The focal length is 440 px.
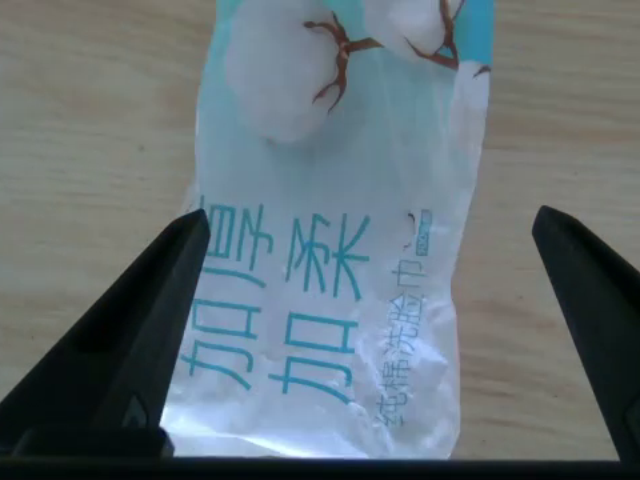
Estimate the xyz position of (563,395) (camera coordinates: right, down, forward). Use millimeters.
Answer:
(108, 69, 188)

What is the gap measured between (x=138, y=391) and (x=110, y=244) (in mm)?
147

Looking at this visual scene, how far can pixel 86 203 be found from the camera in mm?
214

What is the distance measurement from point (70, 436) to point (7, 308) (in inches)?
7.31

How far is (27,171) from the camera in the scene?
218 millimetres

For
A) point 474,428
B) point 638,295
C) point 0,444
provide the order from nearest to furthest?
point 0,444, point 638,295, point 474,428

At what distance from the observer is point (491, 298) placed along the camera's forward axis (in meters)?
0.194

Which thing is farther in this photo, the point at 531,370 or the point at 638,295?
the point at 531,370

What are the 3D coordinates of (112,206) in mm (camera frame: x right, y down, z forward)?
(-97, -16, 213)

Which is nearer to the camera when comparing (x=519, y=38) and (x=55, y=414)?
(x=55, y=414)

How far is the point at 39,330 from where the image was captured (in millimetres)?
209

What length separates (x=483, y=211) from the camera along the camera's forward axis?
0.199 meters

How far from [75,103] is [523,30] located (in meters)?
0.219

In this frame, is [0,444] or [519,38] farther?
[519,38]

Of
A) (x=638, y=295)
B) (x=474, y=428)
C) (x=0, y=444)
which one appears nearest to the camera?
(x=0, y=444)

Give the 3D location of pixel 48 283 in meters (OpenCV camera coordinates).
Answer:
(-0.126, 0.020, 0.211)

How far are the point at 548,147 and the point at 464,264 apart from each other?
6.8 cm

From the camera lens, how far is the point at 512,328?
7.58 inches

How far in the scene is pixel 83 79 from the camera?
220mm

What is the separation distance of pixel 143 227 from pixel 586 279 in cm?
18.3

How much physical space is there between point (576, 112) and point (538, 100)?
0.019m

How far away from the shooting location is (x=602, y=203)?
194mm

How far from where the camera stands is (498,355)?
0.629 ft
